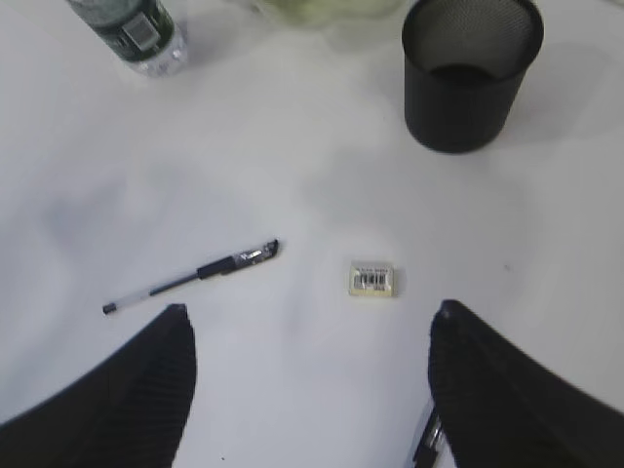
Which object lies further away from the lens, the point at <123, 449> or the eraser near <370, 279>? Reply in plain English. The eraser near <370, 279> is the more distant one.
How far off is the point at <68, 294> from whoever took this picture? Reply in plain English. Estimated at 41.4 cm.
What is the Euclidean distance between the eraser near <370, 279> and the point at <418, 26>? Reply in plain English. roughly 17.9 cm
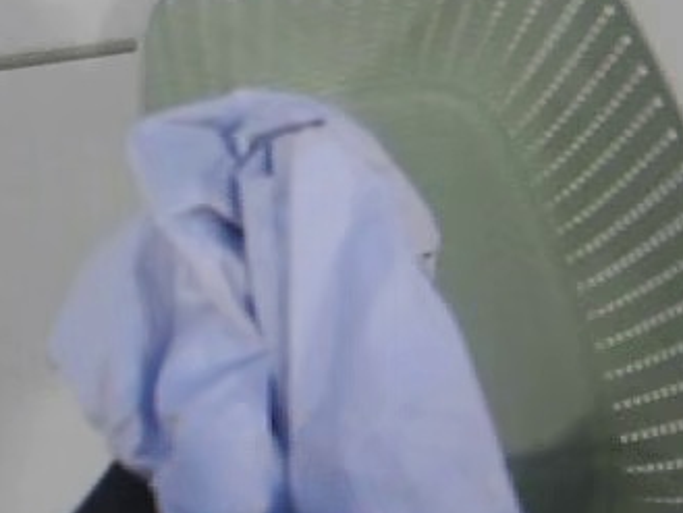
Which object lies further away from the lens, the crumpled pale-blue waste paper near <279, 341> or the point at <48, 451>? Reply in plain English. The point at <48, 451> is the more distant one.
How far off is the green basket near <652, 279> from whoever took this picture? Reply in plain English. Estimated at 32.5 cm.
What is the Euclidean distance between the green basket near <652, 279> and the point at <32, 347>? Reply in plain English. roughly 20.7 cm
